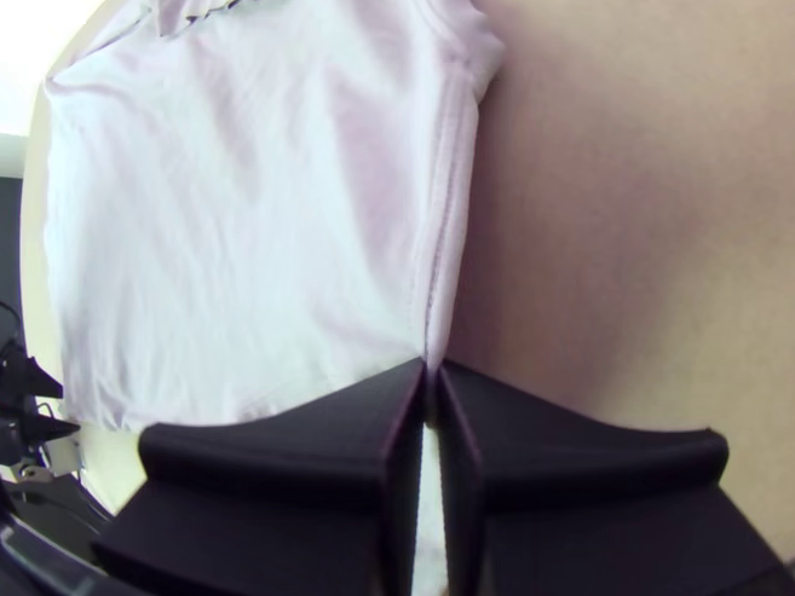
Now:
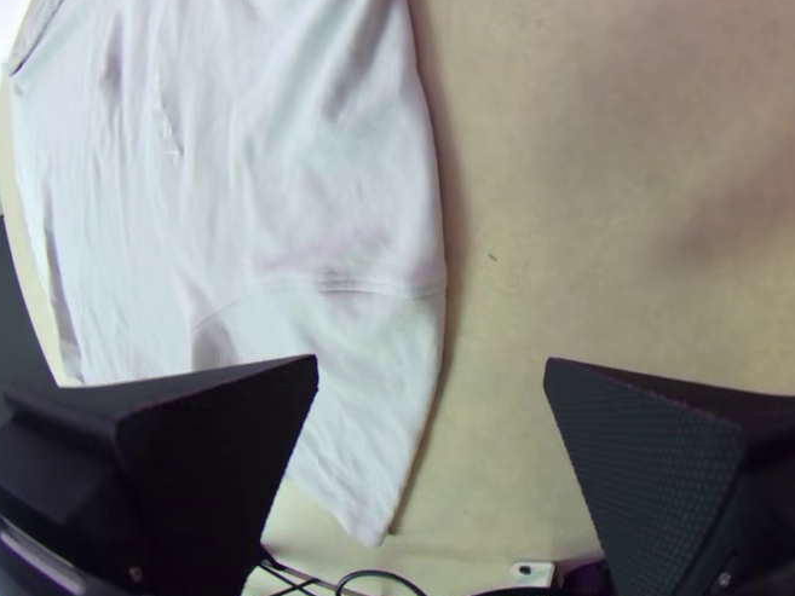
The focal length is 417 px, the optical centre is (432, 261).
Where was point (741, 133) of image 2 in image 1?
[728, 321]
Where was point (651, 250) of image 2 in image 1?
[639, 402]
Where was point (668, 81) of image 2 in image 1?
[682, 275]
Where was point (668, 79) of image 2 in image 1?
[683, 273]
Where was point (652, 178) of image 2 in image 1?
[652, 348]
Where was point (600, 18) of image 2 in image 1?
[643, 216]
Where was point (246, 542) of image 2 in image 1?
on the gripper
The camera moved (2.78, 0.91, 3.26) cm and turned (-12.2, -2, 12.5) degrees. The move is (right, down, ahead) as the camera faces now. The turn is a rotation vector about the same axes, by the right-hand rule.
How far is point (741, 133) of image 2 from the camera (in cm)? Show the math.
In image 1: (728, 321)
Lens distortion: too large to triangulate
Estimated depth ≈ 10.1 cm
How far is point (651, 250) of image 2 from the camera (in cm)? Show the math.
In image 1: (639, 402)
Lens distortion: too large to triangulate
Estimated depth ≈ 12.5 cm
